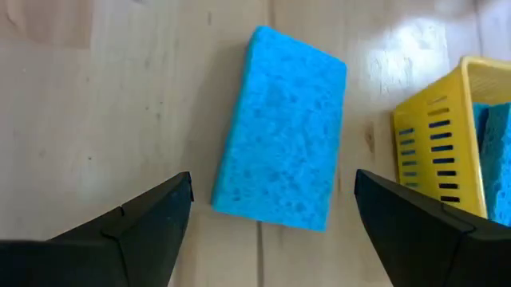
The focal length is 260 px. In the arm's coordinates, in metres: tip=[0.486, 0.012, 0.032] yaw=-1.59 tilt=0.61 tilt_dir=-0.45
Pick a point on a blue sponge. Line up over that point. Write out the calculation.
Blue sponge: pixel (279, 131)
Going straight down, the gripper lands at: (262, 186)
Gap right in the image ~ 0.008 m
Gap up in the image ~ 0.028 m
Image right, in the arm's axes = (cos(yaw), sin(yaw)) = (cos(-1.59), sin(-1.59)) = (-0.019, -1.000)
Image up, in the arm's axes = (-sin(yaw), cos(yaw)) = (1.000, -0.019)
Move = gap right * image right + gap up * image up = 0.008 * (-0.019, -1.000) + 0.028 * (1.000, -0.019) = (0.028, -0.009) m
Goal = tip + move = (0.486, 0.012) + (0.028, -0.009) = (0.514, 0.003) m
Length of the move = sqrt(0.028**2 + (-0.009)**2) = 0.029 m
Already lined up (within 0.02 m)? 0.029 >= 0.02, so no
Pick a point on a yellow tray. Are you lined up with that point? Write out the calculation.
Yellow tray: pixel (443, 135)
Going straight down, the gripper lands at: (262, 186)
Gap right in the image ~ 0.101 m
Gap up in the image ~ 0.028 m
Image right, in the arm's axes = (cos(yaw), sin(yaw)) = (cos(-1.59), sin(-1.59)) = (-0.019, -1.000)
Image up, in the arm's axes = (-sin(yaw), cos(yaw)) = (1.000, -0.019)
Move = gap right * image right + gap up * image up = 0.101 * (-0.019, -1.000) + 0.028 * (1.000, -0.019) = (0.026, -0.102) m
Goal = tip + move = (0.486, 0.012) + (0.026, -0.102) = (0.512, -0.090) m
Length of the move = sqrt(0.026**2 + (-0.102)**2) = 0.105 m
Lined up (within 0.02 m)? 0.105 >= 0.02, so no
